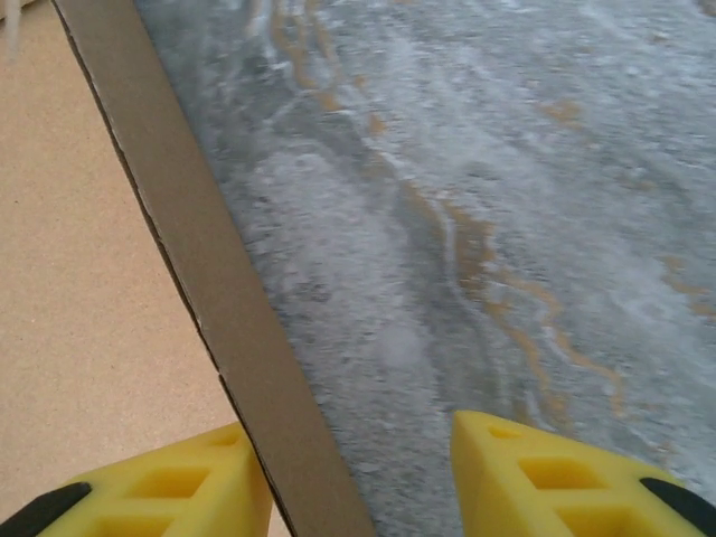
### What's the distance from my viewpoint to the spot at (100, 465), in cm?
About 13.3 centimetres

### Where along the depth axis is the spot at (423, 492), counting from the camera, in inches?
About 4.6 inches

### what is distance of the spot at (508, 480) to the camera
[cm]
About 6.4 centimetres

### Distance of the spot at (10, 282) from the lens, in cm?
About 13.7 centimetres

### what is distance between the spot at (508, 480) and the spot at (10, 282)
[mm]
About 154 millimetres

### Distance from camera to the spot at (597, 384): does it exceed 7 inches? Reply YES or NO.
NO

